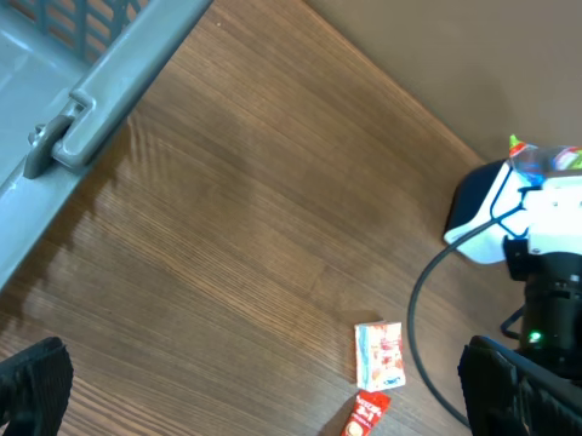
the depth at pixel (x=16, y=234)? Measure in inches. About 7.7 in
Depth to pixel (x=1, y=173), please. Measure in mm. About 337 mm
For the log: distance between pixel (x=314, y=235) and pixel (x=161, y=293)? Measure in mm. About 184 mm
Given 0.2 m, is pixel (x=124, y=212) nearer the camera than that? Nope
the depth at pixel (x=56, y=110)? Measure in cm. About 36.1 cm
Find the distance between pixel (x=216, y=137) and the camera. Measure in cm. About 43.0 cm
